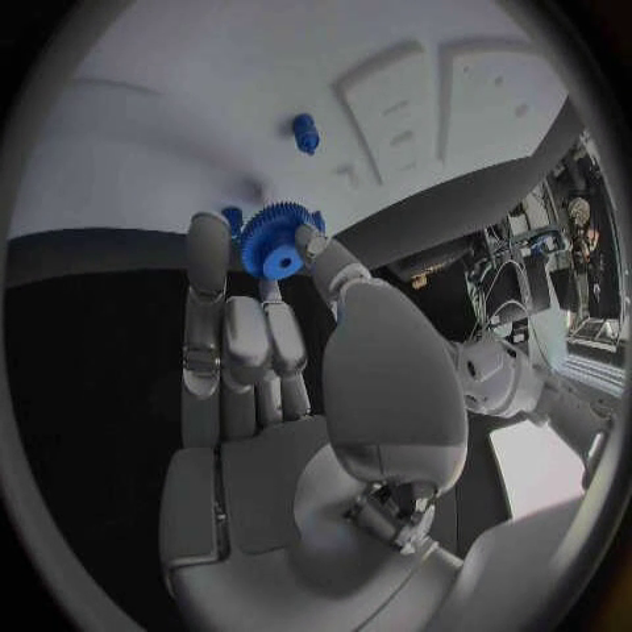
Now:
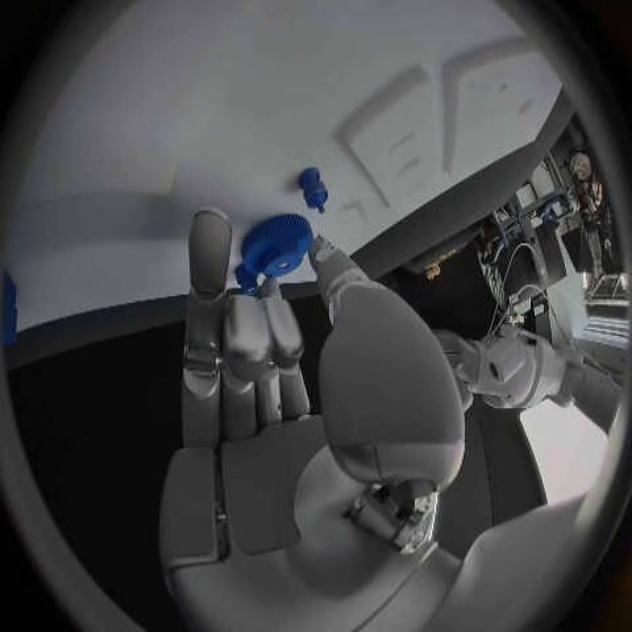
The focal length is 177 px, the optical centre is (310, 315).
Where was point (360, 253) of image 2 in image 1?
[350, 235]
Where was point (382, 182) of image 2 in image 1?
[375, 148]
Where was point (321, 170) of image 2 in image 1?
[315, 118]
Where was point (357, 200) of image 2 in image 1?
[349, 165]
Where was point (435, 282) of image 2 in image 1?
[420, 292]
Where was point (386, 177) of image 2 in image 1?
[379, 143]
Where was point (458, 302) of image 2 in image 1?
[441, 314]
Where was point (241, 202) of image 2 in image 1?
[234, 135]
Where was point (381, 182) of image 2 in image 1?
[373, 148]
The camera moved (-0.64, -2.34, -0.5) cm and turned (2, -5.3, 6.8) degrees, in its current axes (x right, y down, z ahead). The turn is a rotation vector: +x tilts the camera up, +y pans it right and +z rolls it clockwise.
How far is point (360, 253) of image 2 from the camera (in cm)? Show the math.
In image 1: (350, 235)
Lens distortion: too large to triangulate
Depth ≈ 28.6 cm
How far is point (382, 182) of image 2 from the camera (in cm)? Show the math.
In image 1: (375, 148)
Lens distortion: too large to triangulate
Depth ≈ 10.7 cm
